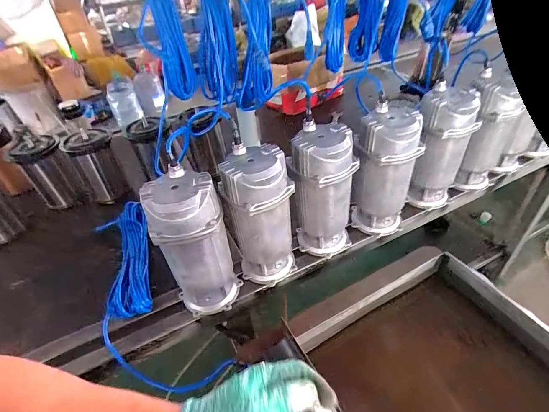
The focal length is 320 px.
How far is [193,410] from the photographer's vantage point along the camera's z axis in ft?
0.94

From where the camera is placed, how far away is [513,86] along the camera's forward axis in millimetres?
769

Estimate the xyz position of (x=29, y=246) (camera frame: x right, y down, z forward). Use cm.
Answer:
(-74.8, 12.3, 96.2)

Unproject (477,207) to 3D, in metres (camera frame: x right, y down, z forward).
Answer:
(1.215, 0.006, 1.887)

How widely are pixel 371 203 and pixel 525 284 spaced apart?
1349 mm

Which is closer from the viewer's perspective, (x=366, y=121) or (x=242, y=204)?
(x=242, y=204)

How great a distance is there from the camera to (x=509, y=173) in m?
0.97

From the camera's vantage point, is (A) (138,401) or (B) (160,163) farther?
(B) (160,163)

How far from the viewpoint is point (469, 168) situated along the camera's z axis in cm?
87.2

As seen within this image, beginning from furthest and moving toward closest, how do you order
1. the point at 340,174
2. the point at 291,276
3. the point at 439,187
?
1. the point at 439,187
2. the point at 291,276
3. the point at 340,174

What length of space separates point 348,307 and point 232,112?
0.67 meters

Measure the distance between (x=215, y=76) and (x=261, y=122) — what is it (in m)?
0.68

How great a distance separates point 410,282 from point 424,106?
1.375 ft

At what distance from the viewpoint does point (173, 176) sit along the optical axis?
0.57 metres

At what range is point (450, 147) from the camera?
0.75 metres

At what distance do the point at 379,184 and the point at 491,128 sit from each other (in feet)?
1.12

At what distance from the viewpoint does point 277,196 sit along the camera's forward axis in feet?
1.92

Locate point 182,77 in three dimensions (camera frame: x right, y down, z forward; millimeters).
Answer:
(-246, -343, 844)

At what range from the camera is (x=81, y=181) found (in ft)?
3.39

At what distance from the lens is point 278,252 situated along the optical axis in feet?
2.20

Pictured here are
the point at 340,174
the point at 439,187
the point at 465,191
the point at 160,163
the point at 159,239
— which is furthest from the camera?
the point at 160,163

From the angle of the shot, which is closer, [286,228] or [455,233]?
[286,228]

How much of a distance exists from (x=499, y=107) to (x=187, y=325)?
2.862 feet
